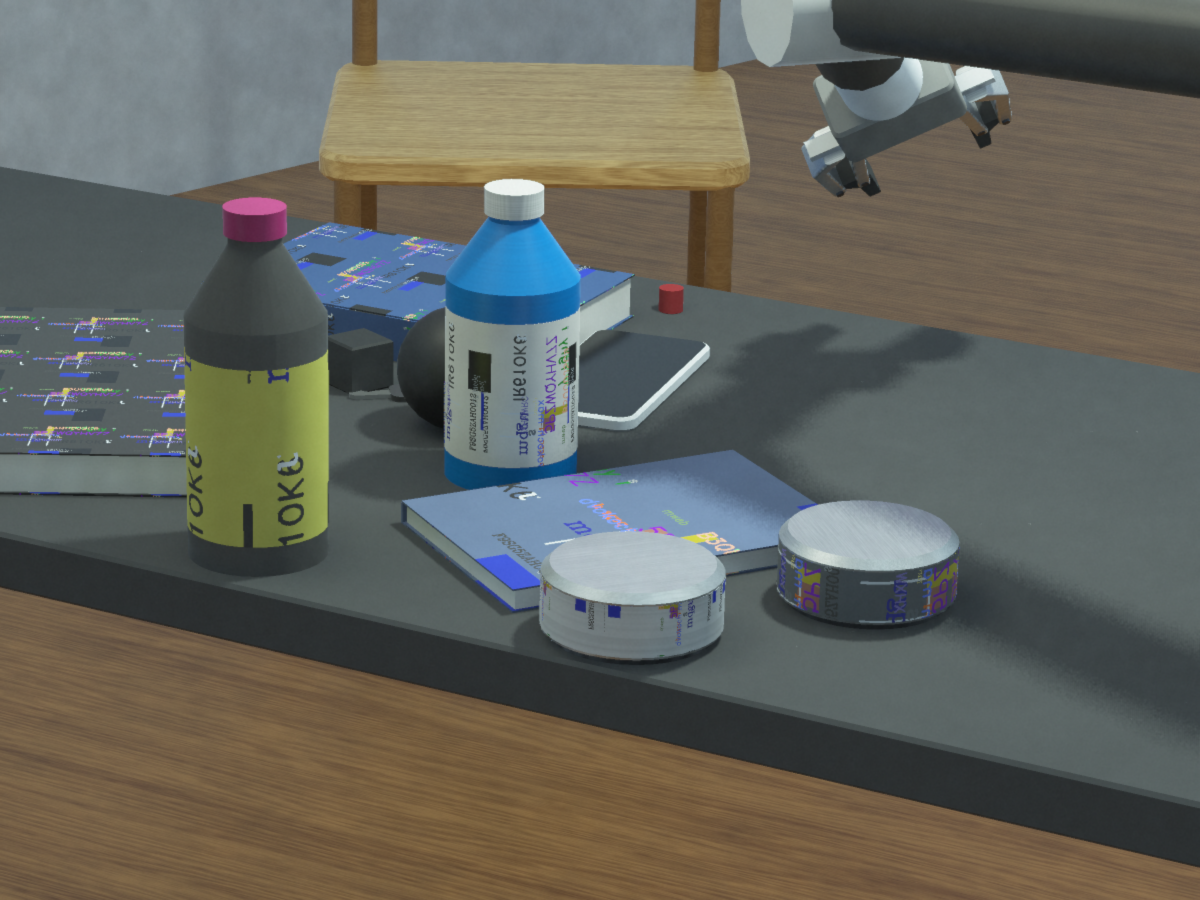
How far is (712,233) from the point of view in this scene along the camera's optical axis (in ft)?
11.92

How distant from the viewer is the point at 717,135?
3704 mm

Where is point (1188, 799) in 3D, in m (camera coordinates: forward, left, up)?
(1.490, -0.246, -0.146)

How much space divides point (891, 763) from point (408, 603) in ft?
0.84

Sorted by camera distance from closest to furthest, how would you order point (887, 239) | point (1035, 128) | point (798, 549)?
point (798, 549)
point (887, 239)
point (1035, 128)

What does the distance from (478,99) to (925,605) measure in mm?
2232

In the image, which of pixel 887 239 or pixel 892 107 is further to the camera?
pixel 887 239

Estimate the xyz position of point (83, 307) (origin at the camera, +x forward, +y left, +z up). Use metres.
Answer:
(2.090, 0.303, 0.084)

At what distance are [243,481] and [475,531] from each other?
0.12 meters

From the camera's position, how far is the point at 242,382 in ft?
5.47

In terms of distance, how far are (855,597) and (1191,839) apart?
223mm

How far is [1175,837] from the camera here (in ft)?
4.91

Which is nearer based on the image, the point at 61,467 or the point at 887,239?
the point at 61,467

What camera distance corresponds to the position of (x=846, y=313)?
211.2 centimetres

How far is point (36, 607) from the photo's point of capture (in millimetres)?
3660

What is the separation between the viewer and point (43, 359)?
1928 mm

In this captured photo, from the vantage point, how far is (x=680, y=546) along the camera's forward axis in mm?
1653
